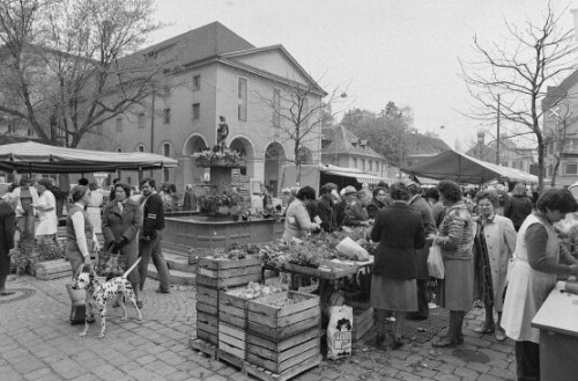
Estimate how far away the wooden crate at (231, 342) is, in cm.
405.9
